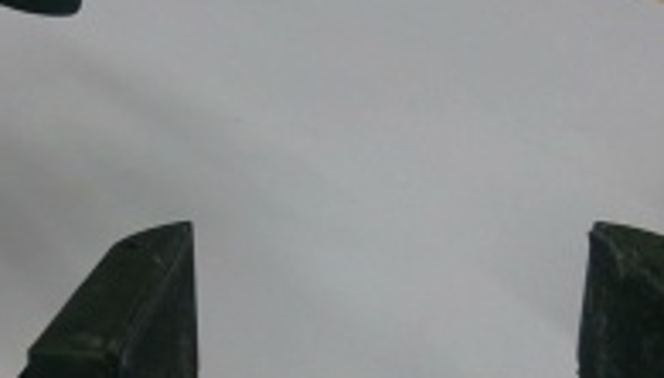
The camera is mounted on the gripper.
Measured from the camera, the spot at [134, 355] is 71 millimetres away.
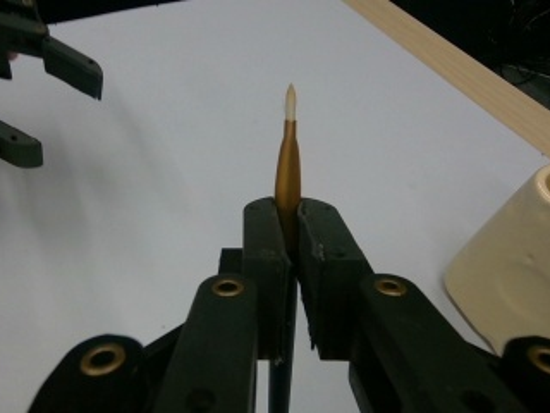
Measured from the camera, the spot at [191, 243] is 270 millimetres away.
